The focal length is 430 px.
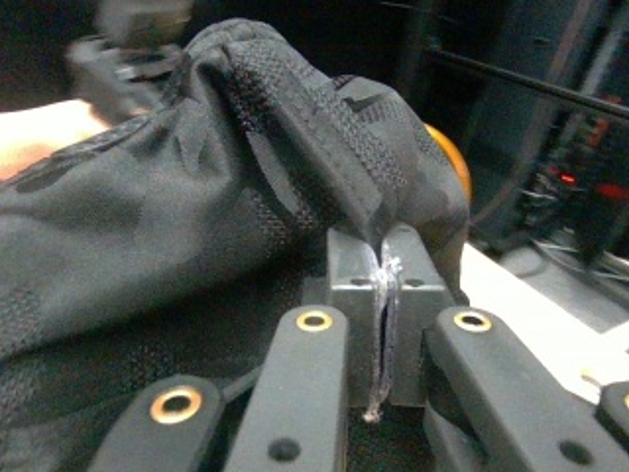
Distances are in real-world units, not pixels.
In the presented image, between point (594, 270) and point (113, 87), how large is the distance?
1921 mm

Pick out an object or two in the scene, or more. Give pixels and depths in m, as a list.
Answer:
- dark fabric (156, 207): 0.105 m

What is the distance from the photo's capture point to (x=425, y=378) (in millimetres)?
82

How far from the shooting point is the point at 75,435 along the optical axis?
0.320 feet

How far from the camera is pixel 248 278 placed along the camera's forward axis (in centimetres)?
11.7

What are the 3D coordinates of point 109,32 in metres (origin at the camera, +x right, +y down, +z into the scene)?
(-0.123, -0.122, 0.258)

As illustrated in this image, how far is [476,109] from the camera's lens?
64.89 inches

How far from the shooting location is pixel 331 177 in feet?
0.341

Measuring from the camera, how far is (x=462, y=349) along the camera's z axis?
2.59 inches

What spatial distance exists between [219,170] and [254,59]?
0.092ft

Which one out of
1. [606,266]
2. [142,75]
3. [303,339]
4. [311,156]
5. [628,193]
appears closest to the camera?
[303,339]

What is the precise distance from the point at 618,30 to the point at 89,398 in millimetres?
2332

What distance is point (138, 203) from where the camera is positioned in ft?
0.349

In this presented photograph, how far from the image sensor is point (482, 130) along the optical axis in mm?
1672

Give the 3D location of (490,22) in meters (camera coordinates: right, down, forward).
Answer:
(0.622, -0.755, 1.485)

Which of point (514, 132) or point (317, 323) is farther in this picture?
point (514, 132)

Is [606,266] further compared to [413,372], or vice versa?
[606,266]

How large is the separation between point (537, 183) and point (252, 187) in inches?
82.92
